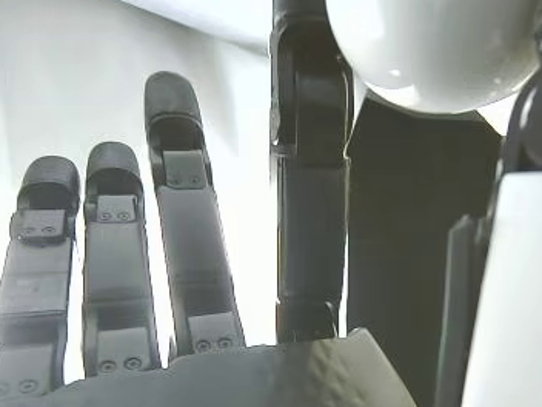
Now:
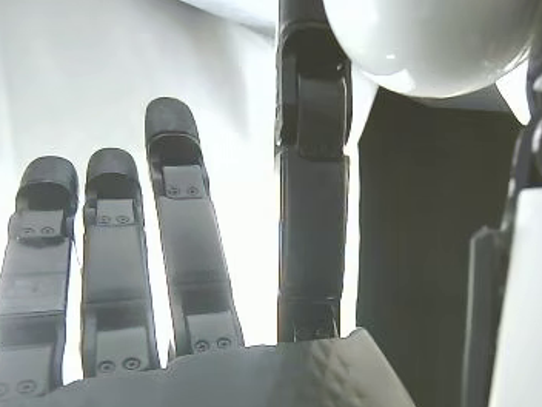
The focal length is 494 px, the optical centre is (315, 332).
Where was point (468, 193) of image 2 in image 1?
[454, 205]
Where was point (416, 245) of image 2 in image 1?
[404, 256]
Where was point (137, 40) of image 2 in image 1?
[130, 58]
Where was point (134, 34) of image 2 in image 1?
[128, 52]
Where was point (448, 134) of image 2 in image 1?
[434, 148]
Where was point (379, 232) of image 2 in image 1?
[368, 243]
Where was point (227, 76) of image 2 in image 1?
[217, 92]
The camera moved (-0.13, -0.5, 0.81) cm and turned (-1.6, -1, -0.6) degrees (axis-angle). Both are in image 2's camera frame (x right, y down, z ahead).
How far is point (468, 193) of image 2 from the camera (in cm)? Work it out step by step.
Same point in image 1: (454, 205)
Lens distortion: small
Corrected for the turn = (454, 205) rotated by (1.6, 1, 0.6) degrees = (466, 191)
Parallax in x = 466 - 468 = -2 px, too small to triangulate
Depth ≈ 60.9 cm
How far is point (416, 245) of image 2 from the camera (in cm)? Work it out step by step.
Same point in image 1: (404, 256)
Lens distortion: small
Corrected for the turn = (404, 256) rotated by (1.6, 1, 0.6) degrees = (414, 243)
Parallax in x = 414 - 416 = -2 px, too small to triangulate
Depth ≈ 61.0 cm
